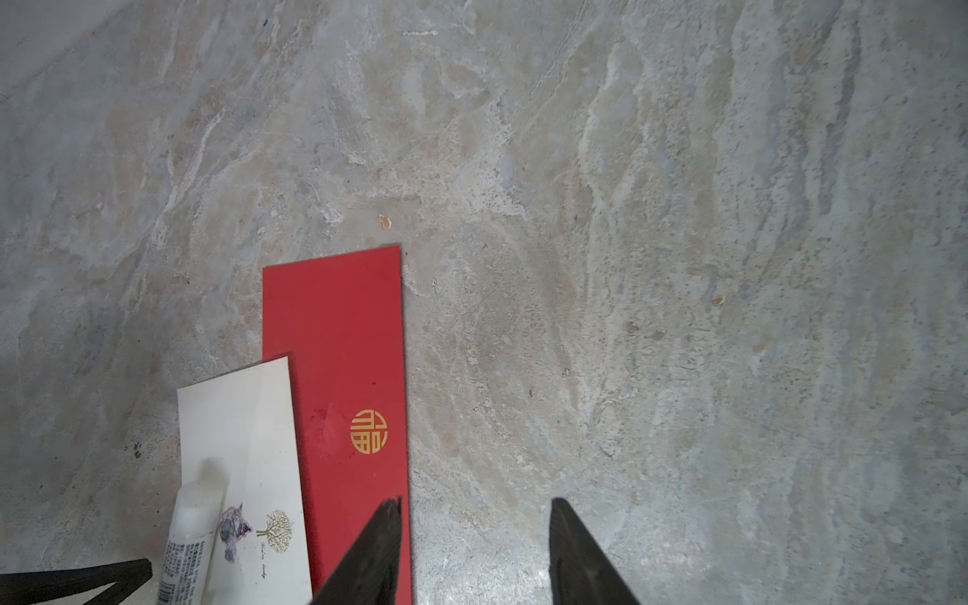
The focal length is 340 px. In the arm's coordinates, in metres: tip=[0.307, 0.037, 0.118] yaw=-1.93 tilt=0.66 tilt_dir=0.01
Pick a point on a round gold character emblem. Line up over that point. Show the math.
Round gold character emblem: pixel (368, 427)
Where the gripper would land: (514, 445)
Error right in the image ≈ -0.093 m
Error up in the image ≈ 0.008 m
Image right, in the arm's axes = (cos(yaw), sin(yaw)) = (cos(-1.93), sin(-1.93)) = (-0.352, -0.936)
Image up, in the arm's axes = (-sin(yaw), cos(yaw)) = (0.936, -0.352)
Move = error right × image right + error up × image up = -0.093 × (-0.352, -0.936) + 0.008 × (0.936, -0.352) = (0.040, 0.084) m
Goal = tip + move = (0.307, 0.037) + (0.040, 0.084) = (0.347, 0.121) m
Distance to move = √(0.040² + 0.084²) = 0.093 m
Already lined up (within 0.02 m)? 0.093 ≥ 0.02, so no
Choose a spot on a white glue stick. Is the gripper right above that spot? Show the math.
White glue stick: pixel (199, 496)
Where the gripper would land: (514, 445)
Error right in the image ≈ -0.223 m
Error up in the image ≈ -0.039 m
Image right, in the arm's axes = (cos(yaw), sin(yaw)) = (cos(-1.93), sin(-1.93)) = (-0.352, -0.936)
Image up, in the arm's axes = (-sin(yaw), cos(yaw)) = (0.936, -0.352)
Move = error right × image right + error up × image up = -0.223 × (-0.352, -0.936) + (-0.039) × (0.936, -0.352) = (0.042, 0.222) m
Goal = tip + move = (0.307, 0.037) + (0.042, 0.222) = (0.349, 0.259) m
Distance to move = √(0.042² + 0.222²) = 0.226 m
Lined up (within 0.02 m)? 0.226 ≥ 0.02, so no
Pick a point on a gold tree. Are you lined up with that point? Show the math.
Gold tree: pixel (277, 532)
Where the gripper would land: (514, 445)
Error right in the image ≈ -0.159 m
Error up in the image ≈ -0.058 m
Image right, in the arm's axes = (cos(yaw), sin(yaw)) = (cos(-1.93), sin(-1.93)) = (-0.352, -0.936)
Image up, in the arm's axes = (-sin(yaw), cos(yaw)) = (0.936, -0.352)
Move = error right × image right + error up × image up = -0.159 × (-0.352, -0.936) + (-0.058) × (0.936, -0.352) = (0.002, 0.169) m
Goal = tip + move = (0.307, 0.037) + (0.002, 0.169) = (0.309, 0.206) m
Distance to move = √(0.002² + 0.169²) = 0.169 m
Lined up (within 0.02 m)? 0.169 ≥ 0.02, so no
